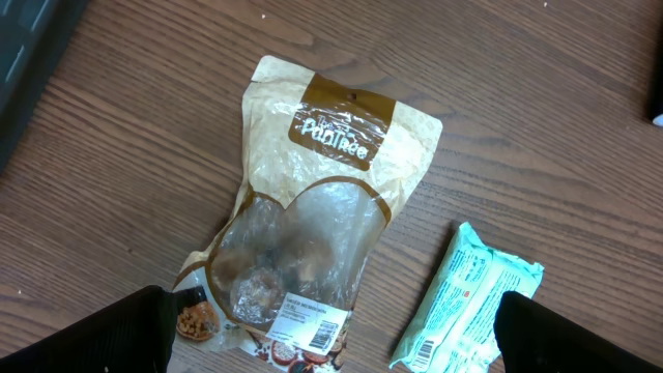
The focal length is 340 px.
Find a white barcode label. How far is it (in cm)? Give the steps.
Position in the image: (307, 324)
Edges: (299, 348), (315, 301)
Span in the image = √((315 - 299)² + (348 - 301)²) = 50 px
True span ≈ 3.7 cm
Depth = focal length × true span / span in the image = 340 × 3.7 / 50 = 25.2 cm
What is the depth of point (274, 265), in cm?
23.4
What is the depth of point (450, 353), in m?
0.26
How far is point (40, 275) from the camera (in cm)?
25.8
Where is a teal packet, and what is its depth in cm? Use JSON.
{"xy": [448, 345], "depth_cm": 26.1}
